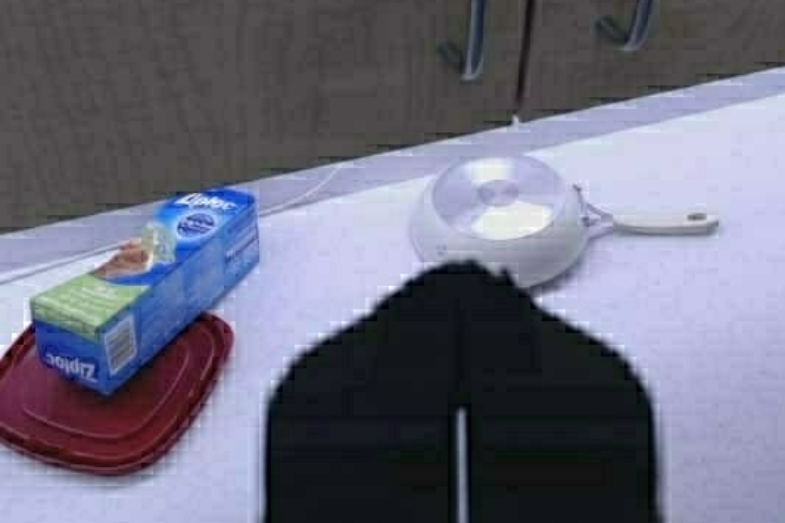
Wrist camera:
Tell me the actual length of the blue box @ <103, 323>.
Around 0.19 m
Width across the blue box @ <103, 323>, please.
Around 0.08 m
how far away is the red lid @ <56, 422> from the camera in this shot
Around 0.68 m
